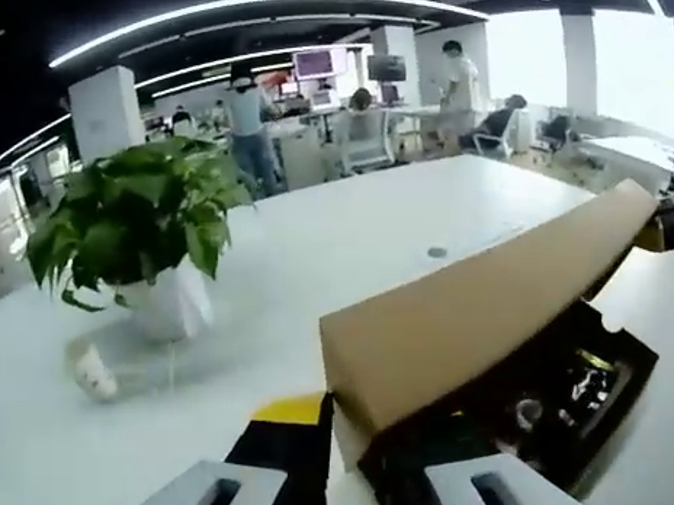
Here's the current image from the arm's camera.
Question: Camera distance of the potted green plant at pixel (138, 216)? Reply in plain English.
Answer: That's 0.32 metres.

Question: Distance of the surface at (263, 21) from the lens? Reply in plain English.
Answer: 4.03 metres or so.

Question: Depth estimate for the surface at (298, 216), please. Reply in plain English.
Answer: About 0.81 metres.

